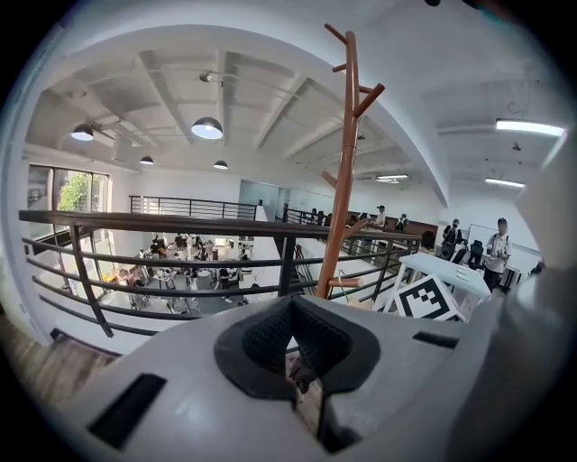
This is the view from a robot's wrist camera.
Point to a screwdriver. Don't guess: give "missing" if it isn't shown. missing
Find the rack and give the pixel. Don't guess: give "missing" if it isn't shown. [343, 162]
